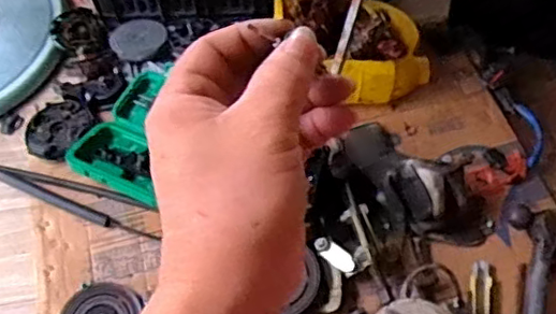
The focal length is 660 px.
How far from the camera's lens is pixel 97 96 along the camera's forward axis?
3.475 feet

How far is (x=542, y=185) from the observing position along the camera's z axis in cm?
91.8

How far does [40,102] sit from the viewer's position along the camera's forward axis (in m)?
1.11

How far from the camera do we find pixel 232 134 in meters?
0.26

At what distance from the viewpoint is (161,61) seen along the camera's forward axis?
43.78 inches

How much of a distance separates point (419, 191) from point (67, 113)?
1.847 ft

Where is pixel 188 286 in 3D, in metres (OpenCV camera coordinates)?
(-0.033, 0.048, 0.247)

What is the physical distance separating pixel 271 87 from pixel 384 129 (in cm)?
73.8

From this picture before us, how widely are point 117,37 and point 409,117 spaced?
0.53m

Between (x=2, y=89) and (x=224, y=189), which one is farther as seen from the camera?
(x=2, y=89)

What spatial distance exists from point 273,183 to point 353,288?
62.3 cm

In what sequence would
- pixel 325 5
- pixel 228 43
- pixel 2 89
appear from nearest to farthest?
pixel 228 43 < pixel 325 5 < pixel 2 89

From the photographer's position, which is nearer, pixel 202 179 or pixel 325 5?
pixel 202 179

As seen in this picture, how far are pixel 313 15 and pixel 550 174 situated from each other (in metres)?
0.41

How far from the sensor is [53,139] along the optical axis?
1.01 m

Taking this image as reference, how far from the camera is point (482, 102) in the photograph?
1012 millimetres

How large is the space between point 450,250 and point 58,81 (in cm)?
69.8

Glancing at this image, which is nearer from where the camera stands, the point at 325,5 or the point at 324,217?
the point at 324,217

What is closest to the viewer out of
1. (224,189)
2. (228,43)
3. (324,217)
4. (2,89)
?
(224,189)

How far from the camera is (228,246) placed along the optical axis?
0.25 metres

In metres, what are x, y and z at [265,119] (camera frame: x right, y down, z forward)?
(-0.005, -0.015, 0.263)

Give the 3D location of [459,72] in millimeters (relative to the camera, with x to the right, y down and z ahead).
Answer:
(291, -135, 1057)

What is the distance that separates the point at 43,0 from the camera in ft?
4.06
